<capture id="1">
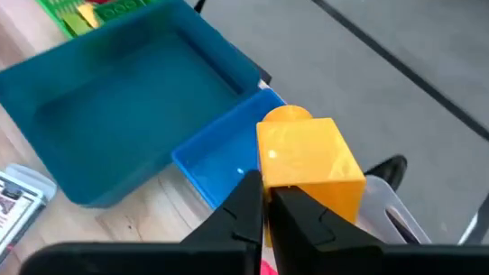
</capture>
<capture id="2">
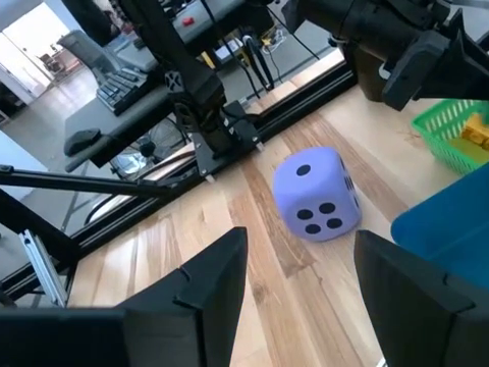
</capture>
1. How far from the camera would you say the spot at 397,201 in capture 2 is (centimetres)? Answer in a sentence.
The depth at the spot at 397,201 in capture 2 is 36.5 cm.
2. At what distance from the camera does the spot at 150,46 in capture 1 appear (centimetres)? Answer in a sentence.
The range from the camera to the spot at 150,46 in capture 1 is 43.4 cm.
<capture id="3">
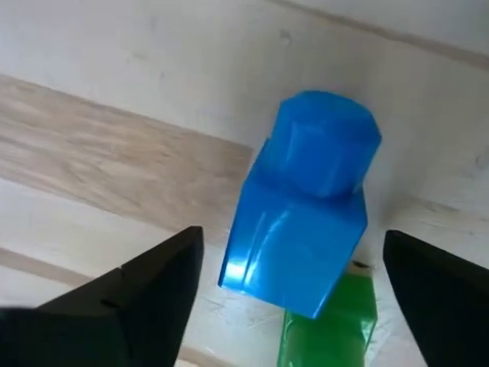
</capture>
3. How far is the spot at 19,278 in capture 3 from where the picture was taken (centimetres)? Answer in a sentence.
The depth of the spot at 19,278 in capture 3 is 18.0 cm.
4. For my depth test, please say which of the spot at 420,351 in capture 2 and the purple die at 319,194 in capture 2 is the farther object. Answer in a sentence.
Between the spot at 420,351 in capture 2 and the purple die at 319,194 in capture 2, the one lying at greater depth is the purple die at 319,194 in capture 2.
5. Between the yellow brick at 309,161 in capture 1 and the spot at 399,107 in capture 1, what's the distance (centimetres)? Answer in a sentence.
The distance from the yellow brick at 309,161 in capture 1 to the spot at 399,107 in capture 1 is 176.4 cm.
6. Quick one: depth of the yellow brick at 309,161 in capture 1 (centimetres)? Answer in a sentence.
From where the picture was taken, the yellow brick at 309,161 in capture 1 is about 9.9 cm away.
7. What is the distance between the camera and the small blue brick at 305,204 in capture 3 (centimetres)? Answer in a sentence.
From where the picture was taken, the small blue brick at 305,204 in capture 3 is about 7.7 cm away.
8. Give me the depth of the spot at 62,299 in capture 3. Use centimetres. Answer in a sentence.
The distance from the camera to the spot at 62,299 in capture 3 is 6.3 cm.
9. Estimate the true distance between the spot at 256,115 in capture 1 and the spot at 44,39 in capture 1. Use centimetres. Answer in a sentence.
The distance from the spot at 256,115 in capture 1 to the spot at 44,39 in capture 1 is 32.6 cm.
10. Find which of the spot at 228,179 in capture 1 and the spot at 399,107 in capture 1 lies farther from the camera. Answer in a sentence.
Of the spot at 228,179 in capture 1 and the spot at 399,107 in capture 1, the one sitting further away is the spot at 399,107 in capture 1.
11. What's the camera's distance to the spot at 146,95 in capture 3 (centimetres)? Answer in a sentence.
In camera coordinates, the spot at 146,95 in capture 3 has a depth of 10.8 cm.
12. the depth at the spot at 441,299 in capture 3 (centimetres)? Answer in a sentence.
The camera is separated from the spot at 441,299 in capture 3 by 7.4 cm.
